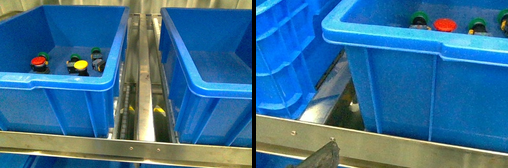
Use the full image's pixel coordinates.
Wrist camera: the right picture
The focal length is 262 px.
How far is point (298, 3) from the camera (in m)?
0.34
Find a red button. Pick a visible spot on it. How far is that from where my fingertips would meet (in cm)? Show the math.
Where the fingertips would meet: at (443, 151), depth ~ 10.2 cm
Red button: at (444, 24), depth ~ 54.3 cm
Ahead = object depth - fingertip depth = 54.3 - 10.2 = 44.1 cm
Right of the fingertips ~ 4.2 cm
Down from the fingertips ~ -17.1 cm
Total distance = sqrt(ahead**2 + right**2 + down**2) = sqrt(44.1**2 + 4.2**2 + (-17.1)**2) = 47.5 cm
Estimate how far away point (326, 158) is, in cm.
9.0
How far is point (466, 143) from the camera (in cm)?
32.4
